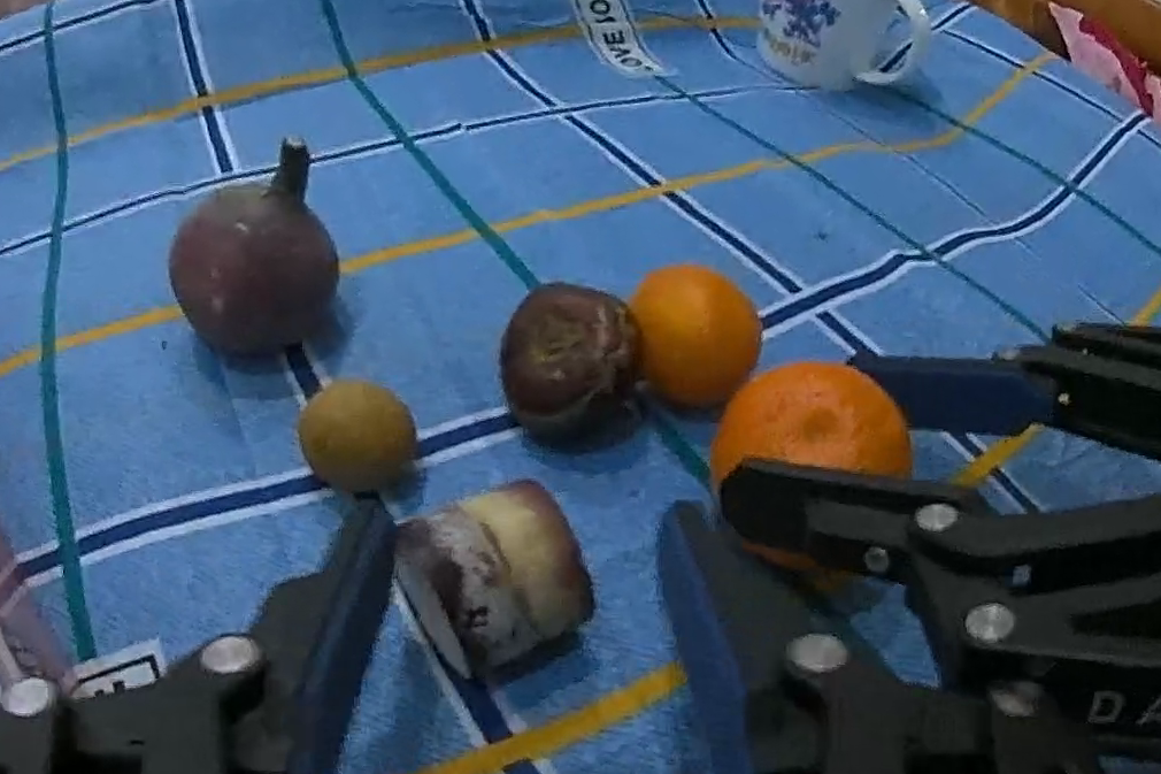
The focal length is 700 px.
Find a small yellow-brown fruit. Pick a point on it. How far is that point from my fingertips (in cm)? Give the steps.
Where the fingertips would meet: at (523, 526), depth ≈ 13.1 cm
Small yellow-brown fruit: at (359, 434), depth ≈ 15.5 cm
Ahead = object depth − fingertip depth = 15.5 − 13.1 = 2.4 cm
Right of the fingertips ≈ -3.7 cm
Down from the fingertips ≈ -1.4 cm
Distance = √(ahead² + right² + down²) = √(2.4² + (-3.7)² + (-1.4)²) = 4.6 cm
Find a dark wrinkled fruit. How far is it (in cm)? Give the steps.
Pixel: (569, 362)
Opposite edges: (569, 283), (569, 438)
Apparent size = 438 − 283 = 155 px
True size ≈ 4.1 cm
Depth = focal length × true size ÷ apparent size = 700 × 4.1 ÷ 155 = 18.5 cm
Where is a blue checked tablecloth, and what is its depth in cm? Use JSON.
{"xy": [776, 155], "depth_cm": 30.0}
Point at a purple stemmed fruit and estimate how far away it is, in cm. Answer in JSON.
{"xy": [253, 270], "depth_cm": 17.2}
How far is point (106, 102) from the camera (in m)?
0.30
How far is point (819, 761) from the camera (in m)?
0.06
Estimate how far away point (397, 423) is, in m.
0.16
